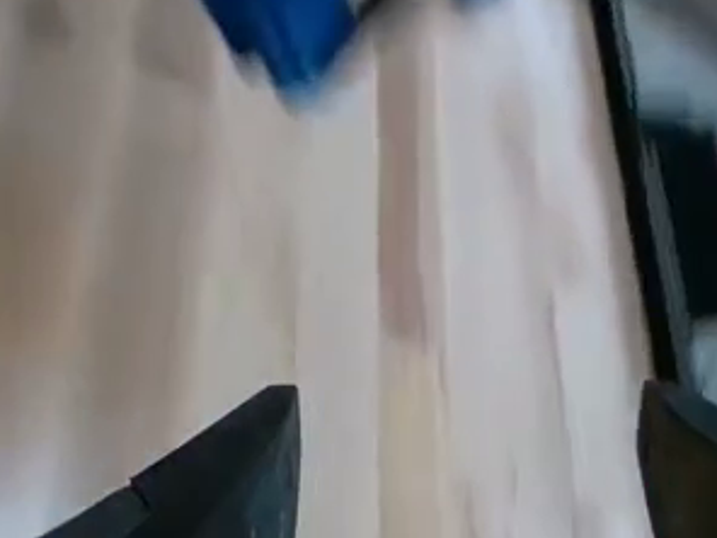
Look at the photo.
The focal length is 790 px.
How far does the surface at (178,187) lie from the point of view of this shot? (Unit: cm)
31.9 centimeters

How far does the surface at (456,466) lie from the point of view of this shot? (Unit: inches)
14.1 inches

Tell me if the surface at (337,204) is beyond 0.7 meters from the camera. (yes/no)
no

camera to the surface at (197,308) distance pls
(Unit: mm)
303 millimeters

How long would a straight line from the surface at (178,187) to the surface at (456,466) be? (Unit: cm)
17.4 centimeters

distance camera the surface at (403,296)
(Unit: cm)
37.8 centimeters

